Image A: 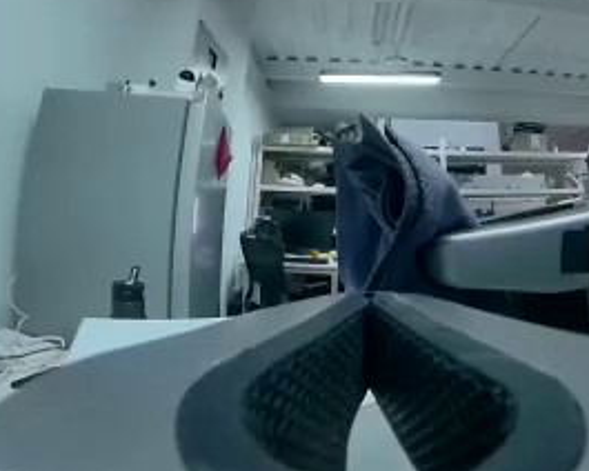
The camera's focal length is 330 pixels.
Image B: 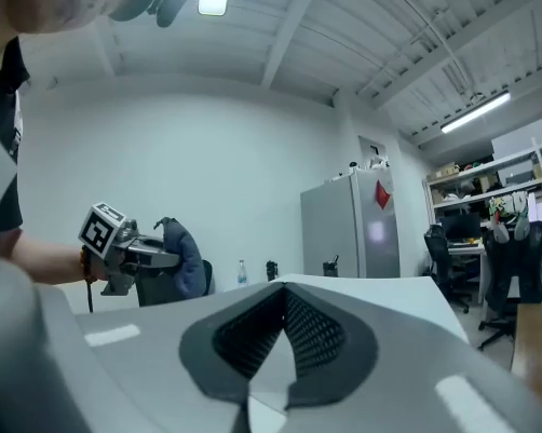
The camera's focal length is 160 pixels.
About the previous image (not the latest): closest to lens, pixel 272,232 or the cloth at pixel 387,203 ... The cloth at pixel 387,203
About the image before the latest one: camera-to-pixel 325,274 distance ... 301 centimetres
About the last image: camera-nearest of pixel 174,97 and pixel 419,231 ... Pixel 174,97
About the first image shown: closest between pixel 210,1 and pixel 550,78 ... Pixel 210,1
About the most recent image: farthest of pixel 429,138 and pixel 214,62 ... Pixel 429,138
